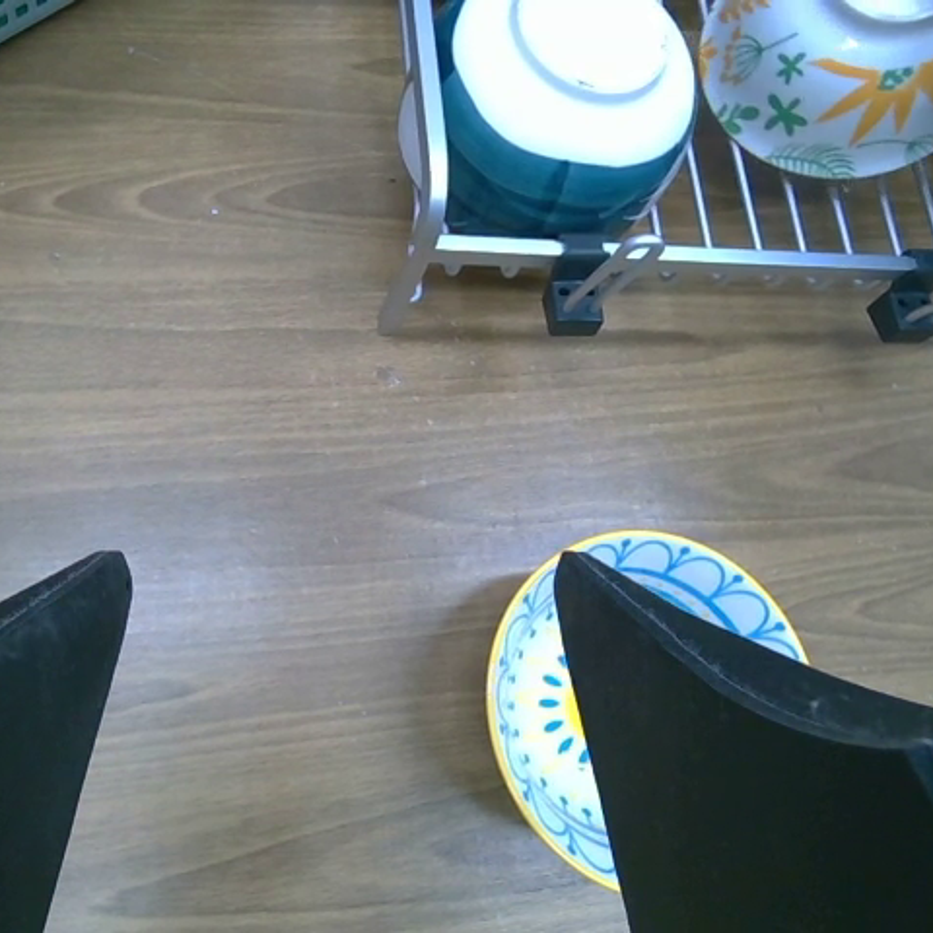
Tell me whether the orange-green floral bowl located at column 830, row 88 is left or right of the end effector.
Right.
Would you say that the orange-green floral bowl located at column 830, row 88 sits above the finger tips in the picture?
Yes.
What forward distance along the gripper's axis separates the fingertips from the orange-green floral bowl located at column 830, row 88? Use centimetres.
Approximately 23.4 cm.
